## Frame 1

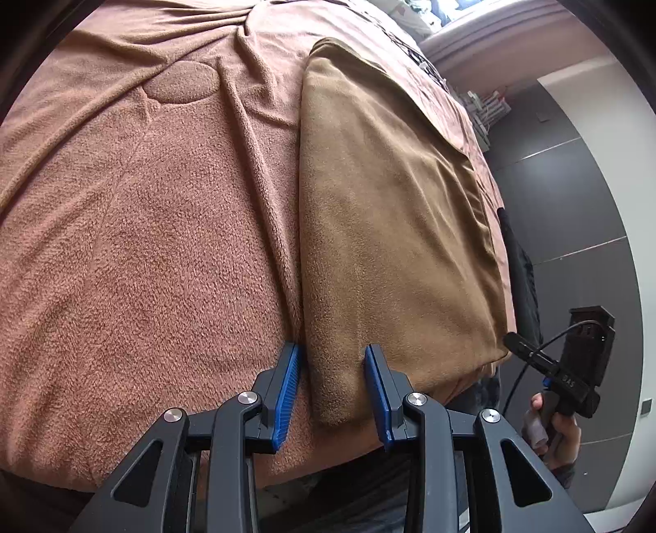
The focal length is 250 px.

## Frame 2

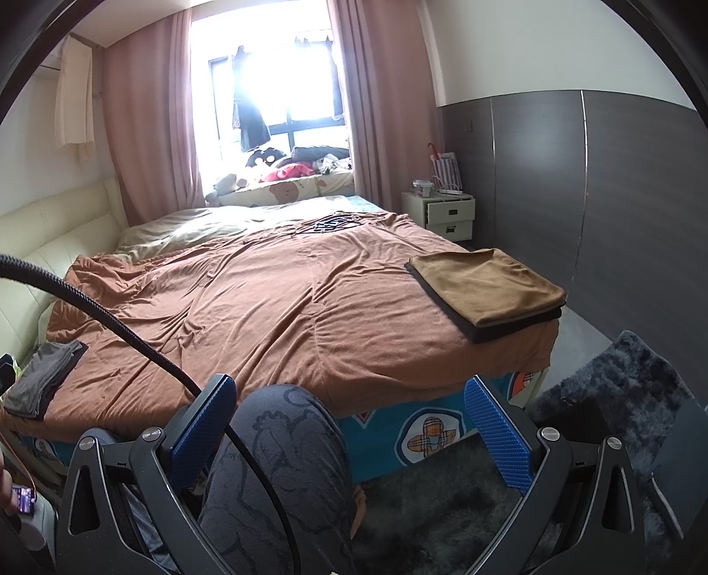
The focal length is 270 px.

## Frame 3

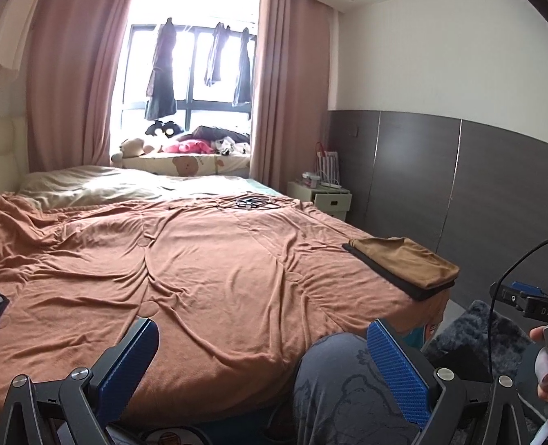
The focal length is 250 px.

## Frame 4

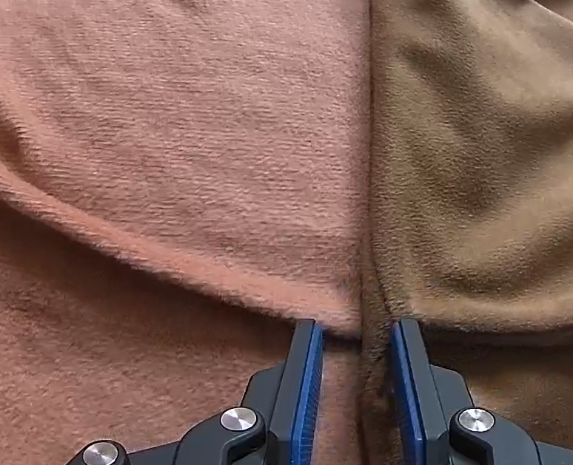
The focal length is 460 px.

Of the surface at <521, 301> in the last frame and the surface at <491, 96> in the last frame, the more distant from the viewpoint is the surface at <491, 96> in the last frame.
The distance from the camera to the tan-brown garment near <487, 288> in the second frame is 47.5 centimeters.
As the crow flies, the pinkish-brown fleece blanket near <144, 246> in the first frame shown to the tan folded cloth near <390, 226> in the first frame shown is 13.4 centimeters.
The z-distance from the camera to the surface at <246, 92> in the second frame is 169.3 centimeters.
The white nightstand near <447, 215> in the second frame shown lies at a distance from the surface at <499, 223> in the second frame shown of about 36.2 centimeters.
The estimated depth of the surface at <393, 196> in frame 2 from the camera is 205.6 centimeters.
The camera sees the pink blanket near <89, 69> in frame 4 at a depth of 15.1 centimeters.
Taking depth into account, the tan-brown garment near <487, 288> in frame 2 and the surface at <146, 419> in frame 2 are 59.9 centimeters apart.
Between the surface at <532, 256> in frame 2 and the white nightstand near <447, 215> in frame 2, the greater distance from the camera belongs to the white nightstand near <447, 215> in frame 2.
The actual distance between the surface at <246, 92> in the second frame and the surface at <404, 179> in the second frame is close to 148.3 centimeters.
